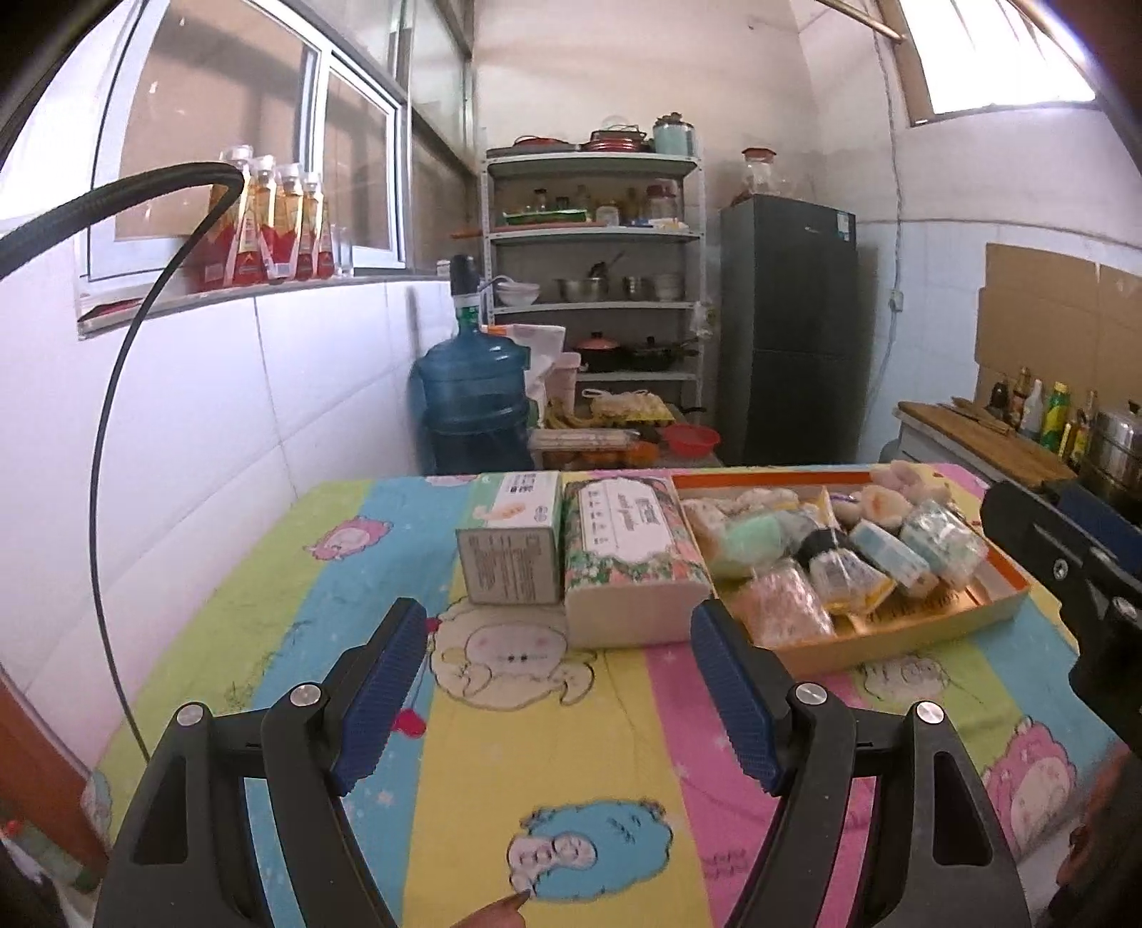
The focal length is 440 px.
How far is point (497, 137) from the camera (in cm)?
175.4
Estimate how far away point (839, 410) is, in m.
1.880
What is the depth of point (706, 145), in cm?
175.1
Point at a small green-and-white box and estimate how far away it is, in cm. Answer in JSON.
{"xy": [509, 530], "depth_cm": 28.0}
